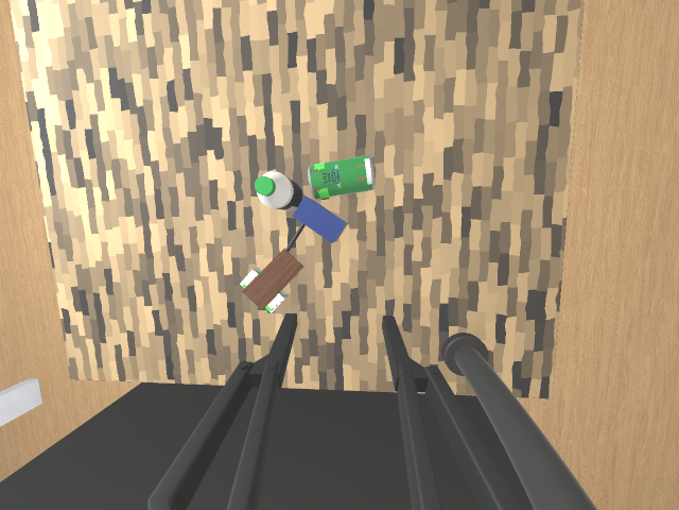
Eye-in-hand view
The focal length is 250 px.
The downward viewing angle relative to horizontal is 81 degrees.
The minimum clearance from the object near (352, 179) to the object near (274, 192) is 25 millimeters.
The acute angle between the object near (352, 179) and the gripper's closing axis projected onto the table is 9 degrees.
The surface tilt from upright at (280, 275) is 71 degrees.
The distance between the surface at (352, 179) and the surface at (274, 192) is 145 millimeters.
